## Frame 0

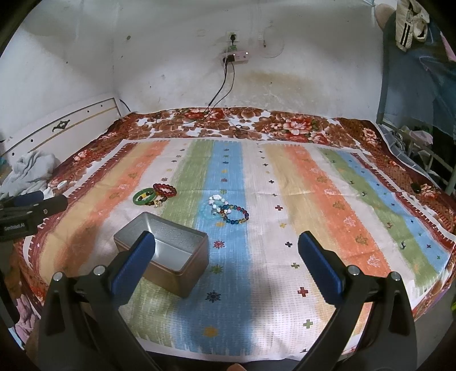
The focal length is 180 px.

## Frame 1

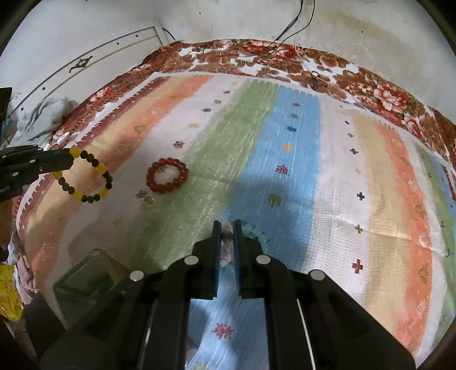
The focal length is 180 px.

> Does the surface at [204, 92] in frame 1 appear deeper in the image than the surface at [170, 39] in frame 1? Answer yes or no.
no
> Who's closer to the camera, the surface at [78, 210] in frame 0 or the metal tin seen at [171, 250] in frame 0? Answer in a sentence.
I'd say the metal tin seen at [171, 250] in frame 0.
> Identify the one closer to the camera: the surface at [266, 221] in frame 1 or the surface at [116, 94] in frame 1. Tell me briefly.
The surface at [266, 221] in frame 1, it seems.
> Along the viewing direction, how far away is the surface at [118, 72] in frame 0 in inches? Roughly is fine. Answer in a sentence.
The depth is 40 in.
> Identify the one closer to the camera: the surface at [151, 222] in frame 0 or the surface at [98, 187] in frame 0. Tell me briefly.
Going with the surface at [151, 222] in frame 0.
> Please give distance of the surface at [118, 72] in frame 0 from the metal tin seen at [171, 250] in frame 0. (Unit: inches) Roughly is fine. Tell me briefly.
Around 59 in.
